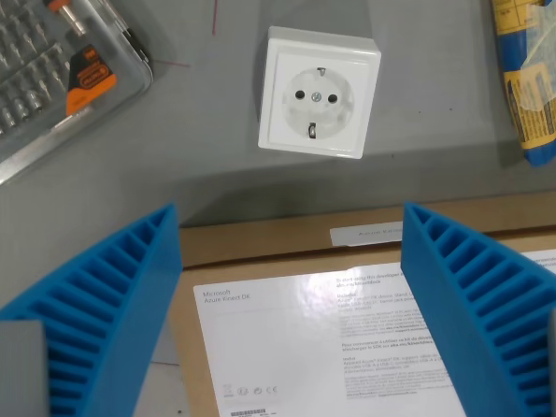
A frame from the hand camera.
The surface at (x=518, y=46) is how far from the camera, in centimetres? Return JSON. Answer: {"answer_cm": 32.0}
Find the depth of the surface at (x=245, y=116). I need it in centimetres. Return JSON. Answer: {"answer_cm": 36.6}
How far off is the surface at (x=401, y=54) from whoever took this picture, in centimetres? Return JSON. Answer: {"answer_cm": 34.8}
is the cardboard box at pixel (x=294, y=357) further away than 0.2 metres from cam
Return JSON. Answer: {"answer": true}
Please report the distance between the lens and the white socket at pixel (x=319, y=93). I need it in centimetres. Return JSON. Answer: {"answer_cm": 32.6}
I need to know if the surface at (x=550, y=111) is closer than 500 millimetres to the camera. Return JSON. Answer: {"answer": true}
